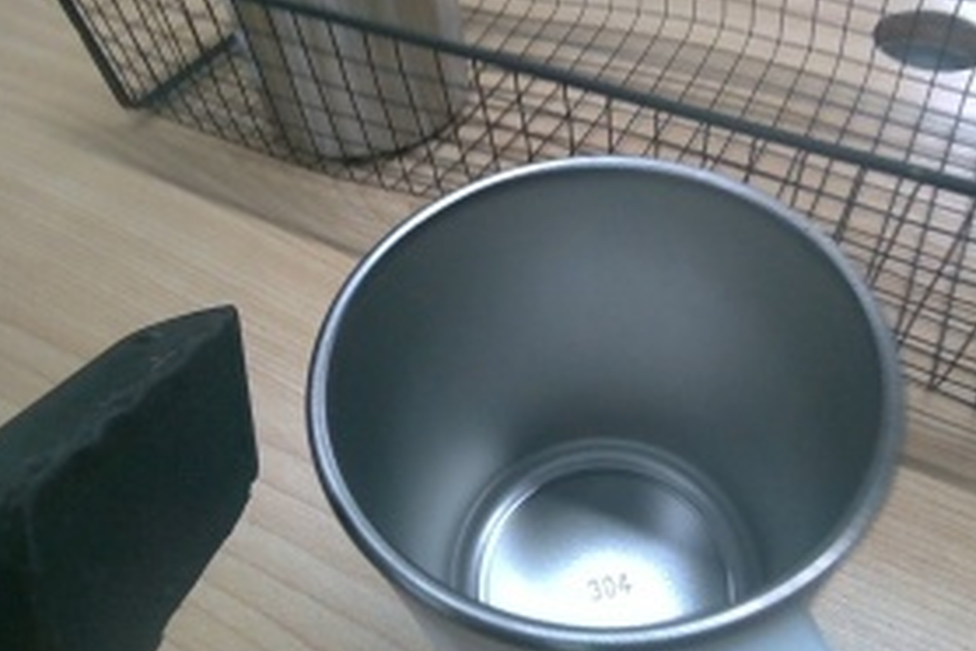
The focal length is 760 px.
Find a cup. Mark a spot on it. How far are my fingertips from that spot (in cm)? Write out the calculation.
Where the fingertips would meet: at (615, 330), depth: about 11.2 cm
Cup: at (603, 379), depth: about 17.0 cm
Ahead = object depth - fingertip depth = 17.0 - 11.2 = 5.8 cm
Right of the fingertips: about 0.2 cm
Down from the fingertips: about 1.4 cm
Distance = sqrt(ahead^2 + right^2 + down^2) = sqrt(5.8^2 + 0.2^2 + 1.4^2) = 6.0 cm
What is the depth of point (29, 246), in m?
0.286
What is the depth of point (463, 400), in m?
0.157
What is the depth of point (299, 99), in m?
0.278
